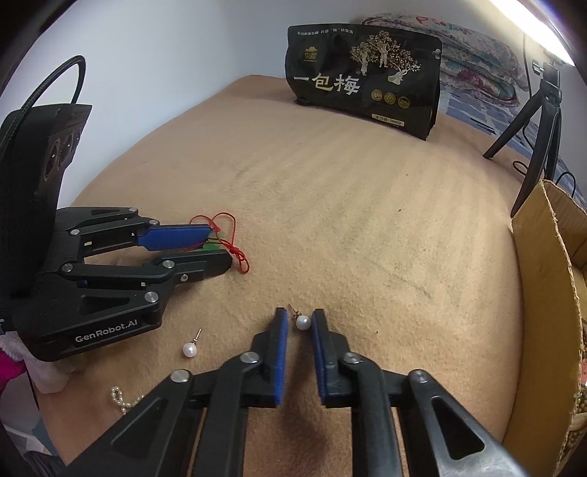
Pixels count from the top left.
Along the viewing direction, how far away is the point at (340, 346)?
about 91 millimetres

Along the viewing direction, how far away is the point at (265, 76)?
about 431 millimetres

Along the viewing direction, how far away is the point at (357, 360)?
about 76 millimetres

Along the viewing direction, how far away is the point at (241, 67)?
about 421 millimetres

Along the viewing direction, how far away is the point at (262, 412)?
about 97 millimetres

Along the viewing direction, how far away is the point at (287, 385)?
about 105 millimetres

